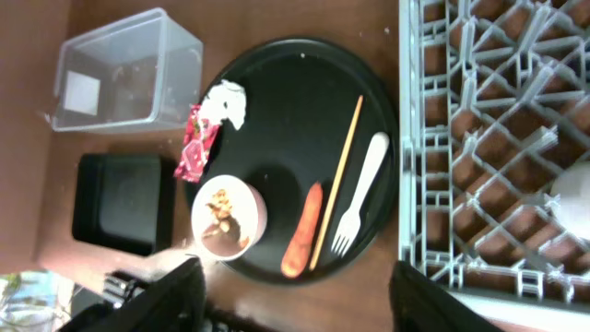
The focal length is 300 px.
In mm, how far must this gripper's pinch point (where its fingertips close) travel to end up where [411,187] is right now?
209

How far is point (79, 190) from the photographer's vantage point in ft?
2.08

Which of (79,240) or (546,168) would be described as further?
(79,240)

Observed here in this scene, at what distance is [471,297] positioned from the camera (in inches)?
11.83

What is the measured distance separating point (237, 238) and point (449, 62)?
362mm

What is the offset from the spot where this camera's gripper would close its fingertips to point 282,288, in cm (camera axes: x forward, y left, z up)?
(33.9, 1.4, -14.4)

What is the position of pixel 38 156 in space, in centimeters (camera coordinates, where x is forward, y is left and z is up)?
(77.3, 66.3, 2.3)

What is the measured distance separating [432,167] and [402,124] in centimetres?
9.8

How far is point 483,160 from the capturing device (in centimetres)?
32.6

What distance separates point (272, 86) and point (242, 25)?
14.0cm

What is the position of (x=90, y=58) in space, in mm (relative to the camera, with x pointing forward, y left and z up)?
(648, 441, 233)

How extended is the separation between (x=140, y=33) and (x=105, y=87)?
0.735ft

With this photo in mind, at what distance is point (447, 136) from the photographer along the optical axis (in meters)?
0.34

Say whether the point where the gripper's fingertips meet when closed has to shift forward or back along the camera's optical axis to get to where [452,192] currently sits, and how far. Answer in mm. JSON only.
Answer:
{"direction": "forward", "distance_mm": 234}

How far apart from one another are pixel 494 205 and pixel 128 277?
63.6cm

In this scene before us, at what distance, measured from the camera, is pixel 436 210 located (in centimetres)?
33.8

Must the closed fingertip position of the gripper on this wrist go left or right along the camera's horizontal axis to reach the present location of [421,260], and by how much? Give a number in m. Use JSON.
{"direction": "right", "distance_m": 0.145}

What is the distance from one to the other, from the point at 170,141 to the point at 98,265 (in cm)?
32.7

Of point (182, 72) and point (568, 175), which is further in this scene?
point (182, 72)

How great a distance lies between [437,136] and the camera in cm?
33.8

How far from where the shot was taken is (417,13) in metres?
0.33

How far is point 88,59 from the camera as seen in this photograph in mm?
647

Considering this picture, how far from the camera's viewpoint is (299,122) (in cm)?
44.5

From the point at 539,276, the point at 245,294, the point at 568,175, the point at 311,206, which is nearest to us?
the point at 568,175

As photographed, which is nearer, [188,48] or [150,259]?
[188,48]

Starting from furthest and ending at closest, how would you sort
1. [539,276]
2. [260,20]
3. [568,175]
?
[260,20]
[539,276]
[568,175]

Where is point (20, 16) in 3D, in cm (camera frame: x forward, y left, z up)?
(73.2, 66.8, 36.7)
